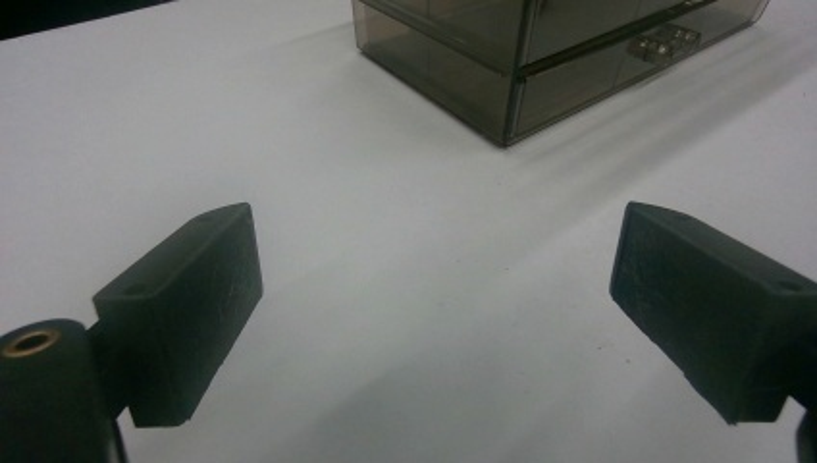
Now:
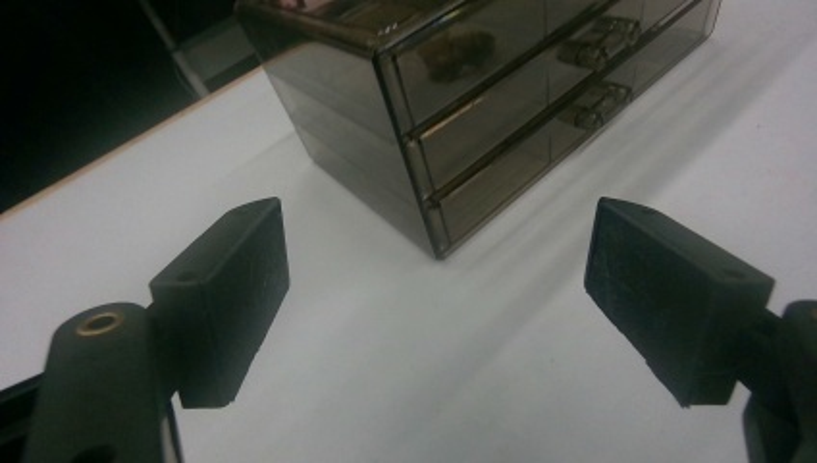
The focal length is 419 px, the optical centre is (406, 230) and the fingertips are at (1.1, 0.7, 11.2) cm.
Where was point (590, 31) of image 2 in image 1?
out of view
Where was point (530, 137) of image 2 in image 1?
[610, 50]
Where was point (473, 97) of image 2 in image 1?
out of view
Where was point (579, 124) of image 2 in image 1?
[647, 56]
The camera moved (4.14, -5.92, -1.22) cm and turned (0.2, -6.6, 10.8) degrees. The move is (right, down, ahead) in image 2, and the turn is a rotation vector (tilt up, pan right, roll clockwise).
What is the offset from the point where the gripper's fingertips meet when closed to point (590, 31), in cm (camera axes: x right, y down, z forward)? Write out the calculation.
In image 1: out of view, so can't triangulate
Depth: about 18.7 cm
Right of the camera = (x - centre x) * depth / focal length = (590 - 406) * 18.7 / 419 = 8.2 cm
Down from the camera = (y - centre y) * depth / focal length = (31 - 230) * 18.7 / 419 = -8.9 cm
From the fingertips = (right, down, depth) - fingertips = (8.2, -8.9, 18.7) - (1.1, 0.7, 11.2) = (7.1, -9.6, 7.5) cm
Between the fingers? no
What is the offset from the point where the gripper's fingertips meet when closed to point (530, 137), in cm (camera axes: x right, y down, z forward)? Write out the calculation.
In image 1: (610, 50)
Lens distortion: small
Corrected for the turn = (610, 50) rotated by (-0.2, 6.6, -10.8) degrees = (632, -1)
Disparity in y = -1 - 137 = -138 px
Pixels from centre = -1 - 230 = -231 px
Depth = (focal length * move down - pixels from centre * move ahead) / disparity = (419 * (-5.92) - (-231) * (-1.22)) / (-138) = (-2480.48 - 281.82) / (-138) = -2762.3 / (-138) = 20.0 cm
Right of the camera = (x - centre x) * depth / focal length = (530 - 406) * 20.0 / 419 = 5.9 cm
Down from the camera = (y - centre y) * depth / focal length = (137 - 230) * 20.0 / 419 = -4.4 cm
From the fingertips = (right, down, depth) - fingertips = (5.9, -4.4, 20.0) - (1.1, 0.7, 11.2) = (4.8, -5.1, 8.8) cm
Between the fingers? no
